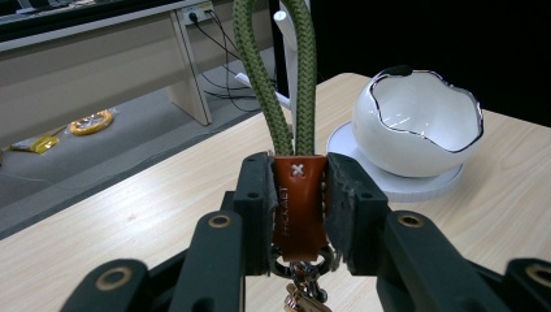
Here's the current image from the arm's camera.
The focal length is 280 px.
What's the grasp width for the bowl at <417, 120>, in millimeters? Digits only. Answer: 120
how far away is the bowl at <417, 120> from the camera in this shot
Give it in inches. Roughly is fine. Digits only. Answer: 14
